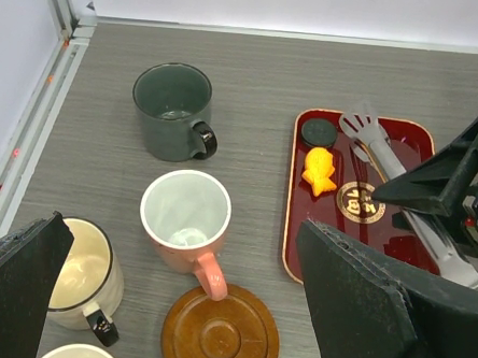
Reading the objects left to right like words in a sentence, does the cream mug @ (80, 304) come after or before the dark mug @ (171, 92)? -> before
With x growing to the right, is centre_x minus the cream mug @ (80, 304)'s x less than zero? -> no
